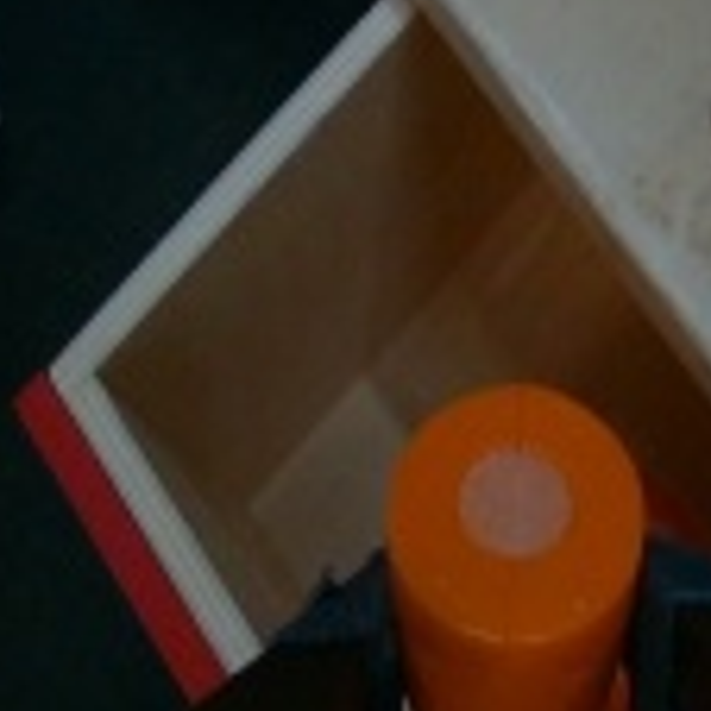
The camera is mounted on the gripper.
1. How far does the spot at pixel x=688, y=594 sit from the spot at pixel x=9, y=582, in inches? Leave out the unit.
7.3
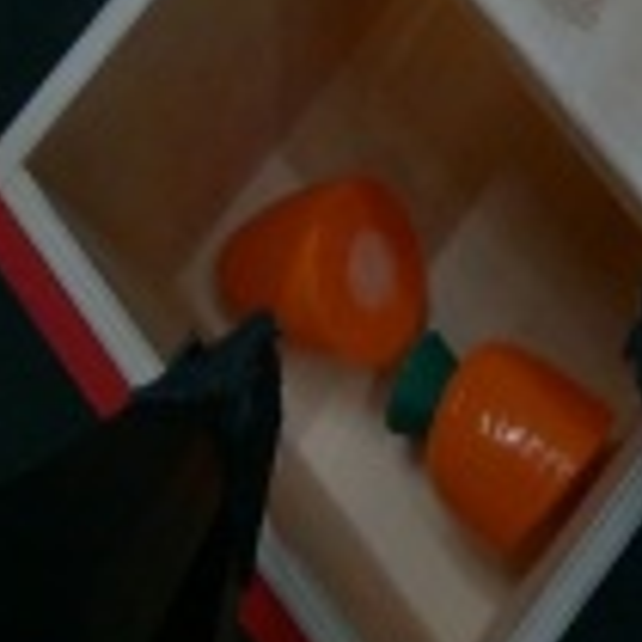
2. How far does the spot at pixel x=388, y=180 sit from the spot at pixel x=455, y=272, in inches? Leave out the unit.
1.0
